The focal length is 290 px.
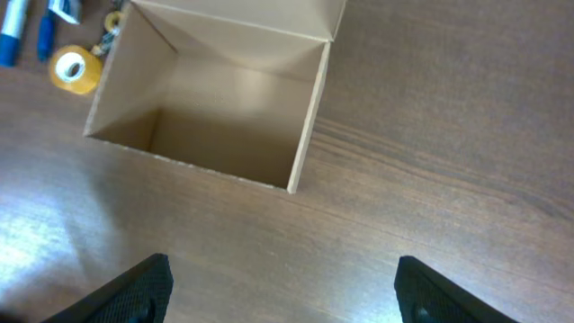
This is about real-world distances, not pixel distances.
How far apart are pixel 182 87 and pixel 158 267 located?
315 millimetres

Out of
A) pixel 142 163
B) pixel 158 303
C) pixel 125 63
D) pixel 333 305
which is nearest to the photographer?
pixel 158 303

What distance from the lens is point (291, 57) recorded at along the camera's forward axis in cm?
29.4

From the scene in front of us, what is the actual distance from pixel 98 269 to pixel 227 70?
290mm

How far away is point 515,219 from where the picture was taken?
12.56 inches

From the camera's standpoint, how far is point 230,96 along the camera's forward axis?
0.35m

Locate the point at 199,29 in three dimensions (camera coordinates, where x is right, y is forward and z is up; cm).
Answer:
(-8.7, 28.5, 13.0)

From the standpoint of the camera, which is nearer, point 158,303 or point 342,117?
point 158,303

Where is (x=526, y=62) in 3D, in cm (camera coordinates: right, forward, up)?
(27.3, 33.1, 11.3)

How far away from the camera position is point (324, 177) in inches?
13.34

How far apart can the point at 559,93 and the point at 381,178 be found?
0.719 ft

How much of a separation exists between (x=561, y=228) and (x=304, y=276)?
28.3cm

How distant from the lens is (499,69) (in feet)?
1.09

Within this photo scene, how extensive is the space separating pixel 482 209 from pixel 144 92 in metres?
0.40

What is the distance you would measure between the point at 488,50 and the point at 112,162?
0.47 metres

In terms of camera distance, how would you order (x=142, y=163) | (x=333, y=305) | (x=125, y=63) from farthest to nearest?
(x=142, y=163) → (x=333, y=305) → (x=125, y=63)

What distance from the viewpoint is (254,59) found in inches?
12.90

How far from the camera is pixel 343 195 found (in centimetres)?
33.6

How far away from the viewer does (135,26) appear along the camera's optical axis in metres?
0.28

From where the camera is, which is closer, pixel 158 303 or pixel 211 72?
pixel 158 303

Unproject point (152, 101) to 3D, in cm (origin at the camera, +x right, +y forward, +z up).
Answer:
(-15.9, 34.3, 7.1)

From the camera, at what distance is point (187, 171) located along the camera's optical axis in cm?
35.2

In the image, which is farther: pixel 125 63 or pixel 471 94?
pixel 471 94
